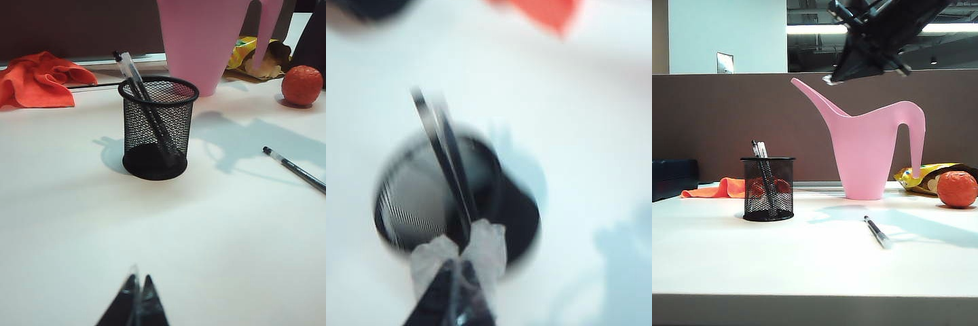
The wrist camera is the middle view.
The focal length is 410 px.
Operator: If the gripper were to line up with the basket @ x=411, y=204, would it shift left or right? Tell me briefly.
Robot: It's left for the basket @ x=411, y=204.
Operator: How much does the wrist need to advance for the fingertips to be even with the basket @ x=411, y=204? Tell me briefly.
Robot: 13.6 centimetres more.
